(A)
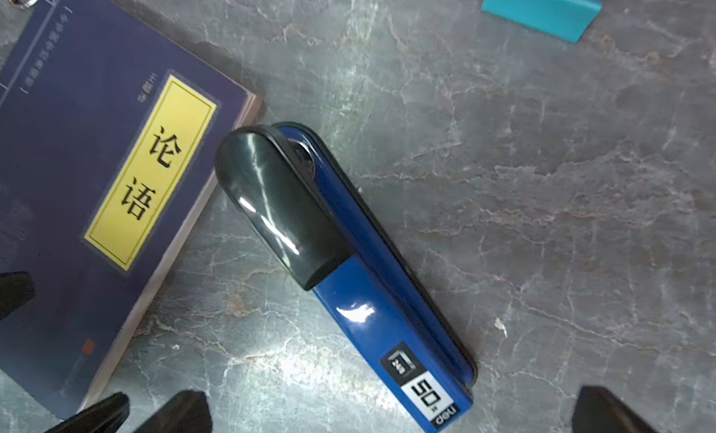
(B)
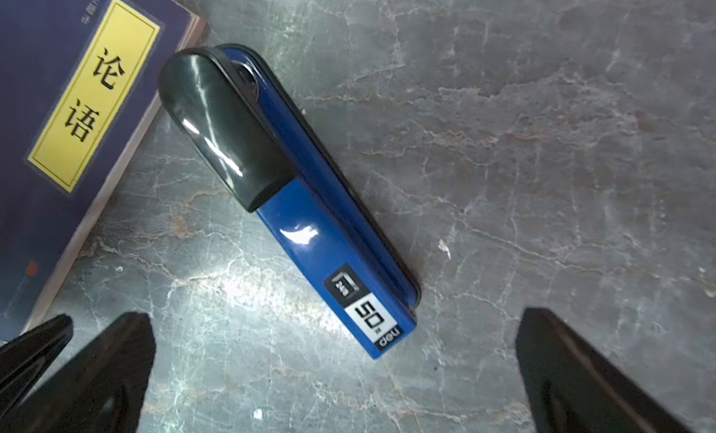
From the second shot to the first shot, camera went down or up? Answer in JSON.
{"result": "up"}
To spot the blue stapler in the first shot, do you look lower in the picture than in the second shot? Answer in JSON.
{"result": "yes"}
